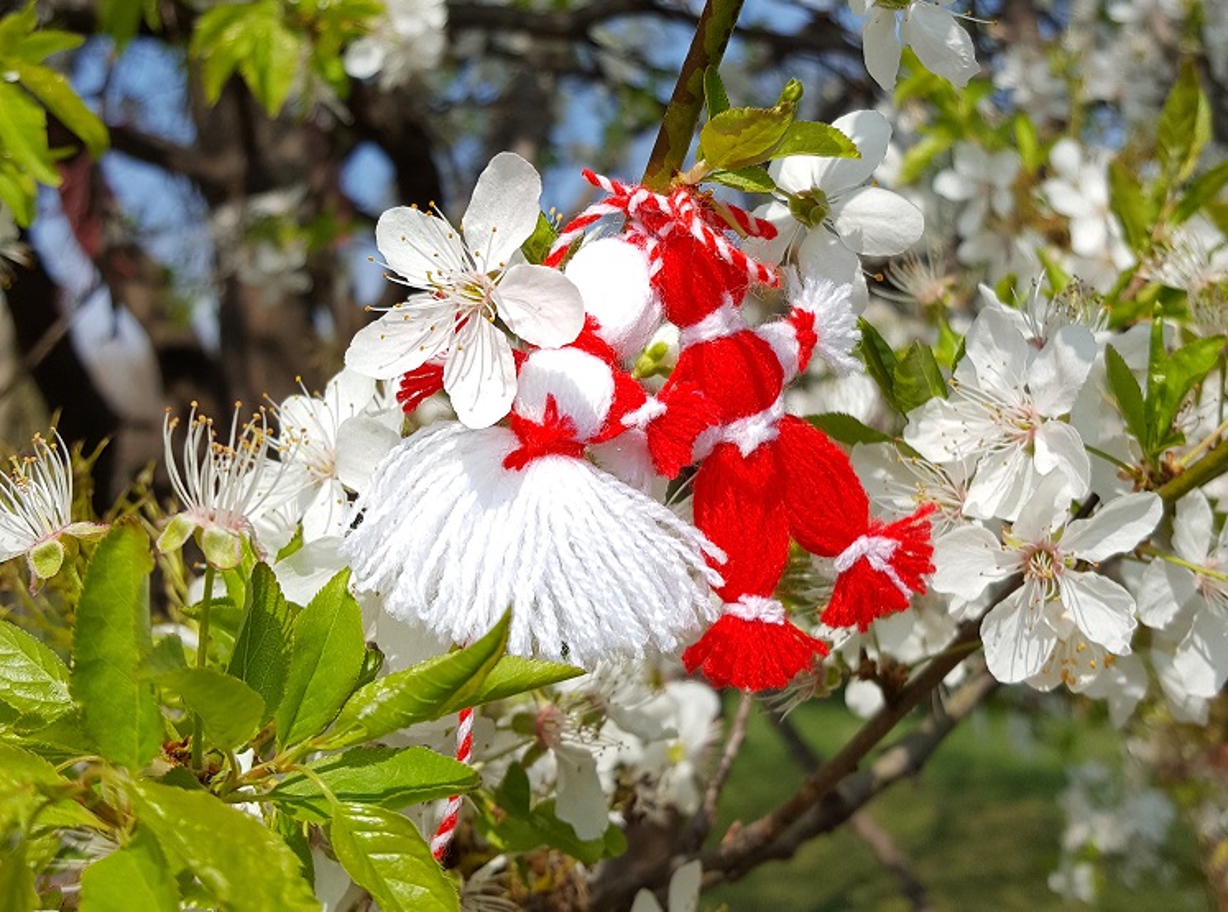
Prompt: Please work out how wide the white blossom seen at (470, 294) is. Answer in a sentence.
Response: It measures about 29 mm.

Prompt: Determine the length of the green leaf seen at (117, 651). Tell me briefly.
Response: Roughly 23 mm at its longest.

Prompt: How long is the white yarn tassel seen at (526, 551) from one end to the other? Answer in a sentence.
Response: My estimate is 37 mm.

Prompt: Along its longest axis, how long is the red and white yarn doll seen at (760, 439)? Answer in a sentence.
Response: I'd put the red and white yarn doll seen at (760, 439) at 54 mm.

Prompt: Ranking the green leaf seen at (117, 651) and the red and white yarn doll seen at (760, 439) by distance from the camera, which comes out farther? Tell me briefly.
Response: Probably the red and white yarn doll.

